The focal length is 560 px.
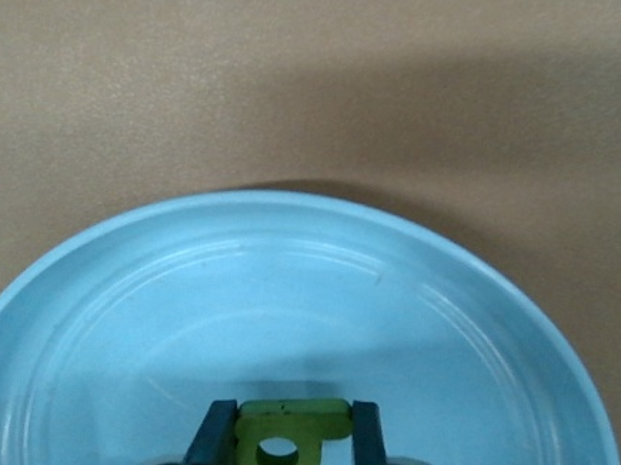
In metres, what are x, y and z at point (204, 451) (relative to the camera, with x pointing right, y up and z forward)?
(-0.025, -0.052, 0.130)

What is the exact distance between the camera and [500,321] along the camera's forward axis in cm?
15.0

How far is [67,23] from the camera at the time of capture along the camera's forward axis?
15.9 cm

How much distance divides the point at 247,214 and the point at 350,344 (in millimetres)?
53

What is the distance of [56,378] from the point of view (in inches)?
6.88

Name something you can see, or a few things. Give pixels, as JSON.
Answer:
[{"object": "green letter", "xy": [284, 442]}]

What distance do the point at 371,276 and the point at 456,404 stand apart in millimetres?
50

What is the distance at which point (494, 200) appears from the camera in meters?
0.160

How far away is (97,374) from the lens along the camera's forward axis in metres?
0.176

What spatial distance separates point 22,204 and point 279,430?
0.104m

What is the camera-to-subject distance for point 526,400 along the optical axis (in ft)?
0.528

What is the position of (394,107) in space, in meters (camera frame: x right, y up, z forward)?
(0.024, 0.035, 0.157)

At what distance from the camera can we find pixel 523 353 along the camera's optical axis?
15.2 cm

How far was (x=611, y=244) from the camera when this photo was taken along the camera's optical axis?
160 mm

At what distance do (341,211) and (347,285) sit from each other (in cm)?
3.5

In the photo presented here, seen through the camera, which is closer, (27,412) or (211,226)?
(211,226)

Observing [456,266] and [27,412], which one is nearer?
[456,266]
